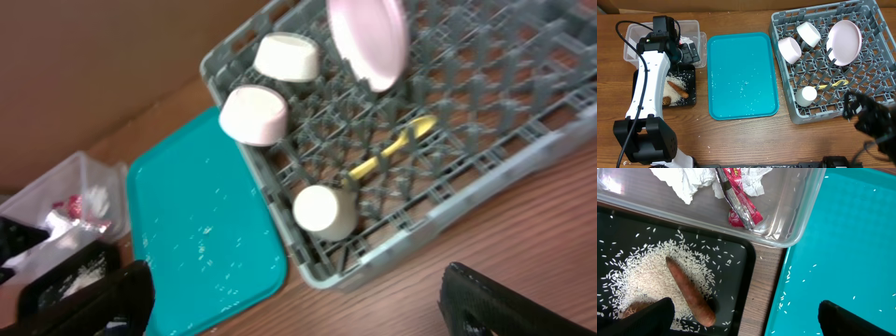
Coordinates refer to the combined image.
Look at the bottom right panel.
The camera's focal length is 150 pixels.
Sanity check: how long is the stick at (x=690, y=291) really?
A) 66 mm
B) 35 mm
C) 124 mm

C

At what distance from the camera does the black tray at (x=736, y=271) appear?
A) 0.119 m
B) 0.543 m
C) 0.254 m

C

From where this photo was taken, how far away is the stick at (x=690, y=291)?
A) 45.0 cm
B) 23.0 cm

B

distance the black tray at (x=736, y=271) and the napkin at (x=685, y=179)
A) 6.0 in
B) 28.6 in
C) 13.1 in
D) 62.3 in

A

